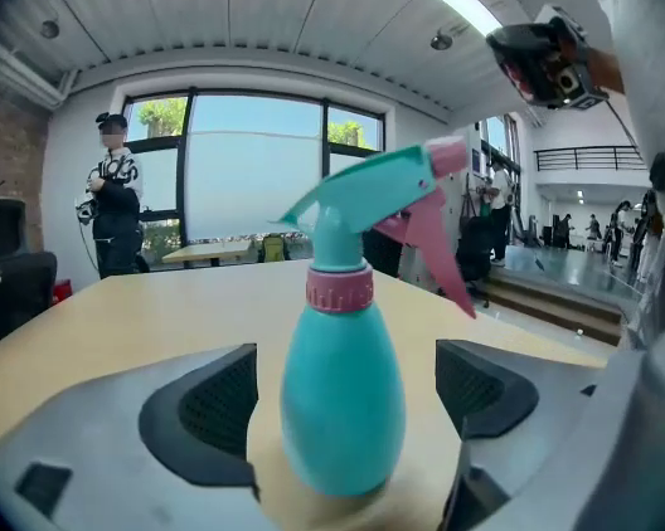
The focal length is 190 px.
The spot at column 474, row 171 appears at a camera distance of 3.1 m.
From the look of it, the spot at column 397, row 126 is 2.3 m from the camera.
The distance from the camera to the spot at column 349, row 116 is 2.4 m.
Of the two, the spot at column 454, row 213 and the spot at column 485, row 156, the one nearest the camera is the spot at column 454, row 213.
The spot at column 396, row 298 sits 0.4 m from the camera.
The distance between the lens and the spot at column 217, row 249 is 1.4 m.
In the real scene, the spot at column 485, row 156 and the spot at column 454, row 213 are separated by 2.9 m, point to point.
